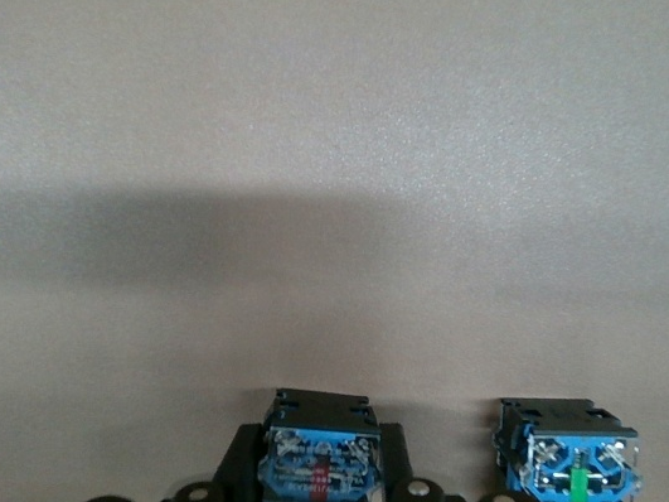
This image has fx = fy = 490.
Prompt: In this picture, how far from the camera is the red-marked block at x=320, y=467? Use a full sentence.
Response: The distance from the camera to the red-marked block at x=320, y=467 is 13.9 cm.

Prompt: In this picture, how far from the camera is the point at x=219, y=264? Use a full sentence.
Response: The distance from the camera to the point at x=219, y=264 is 15.7 cm.

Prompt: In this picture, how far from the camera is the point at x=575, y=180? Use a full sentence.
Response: The distance from the camera to the point at x=575, y=180 is 15.3 cm.

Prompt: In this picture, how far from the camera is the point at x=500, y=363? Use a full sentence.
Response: The distance from the camera to the point at x=500, y=363 is 15.9 cm.

